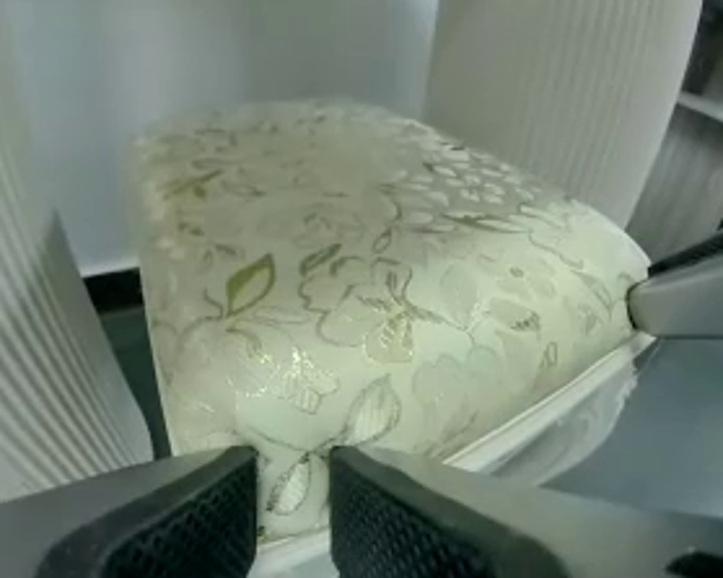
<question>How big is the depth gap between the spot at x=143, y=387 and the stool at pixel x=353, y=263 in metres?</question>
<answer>The distance from the camera to the spot at x=143, y=387 exceeds that to the stool at pixel x=353, y=263 by 0.377 m.</answer>
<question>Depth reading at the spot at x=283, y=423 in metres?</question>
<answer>In this image, the depth of the spot at x=283, y=423 is roughly 0.117 m.</answer>
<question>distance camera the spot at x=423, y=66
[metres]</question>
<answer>The image puts the spot at x=423, y=66 at a depth of 0.664 m.</answer>
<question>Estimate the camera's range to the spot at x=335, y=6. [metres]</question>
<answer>The distance between the camera and the spot at x=335, y=6 comes out to 0.525 m.</answer>
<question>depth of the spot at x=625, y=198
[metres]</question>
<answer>The distance between the lens and the spot at x=625, y=198 is 0.391 m.</answer>
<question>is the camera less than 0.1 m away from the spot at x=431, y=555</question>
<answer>yes</answer>
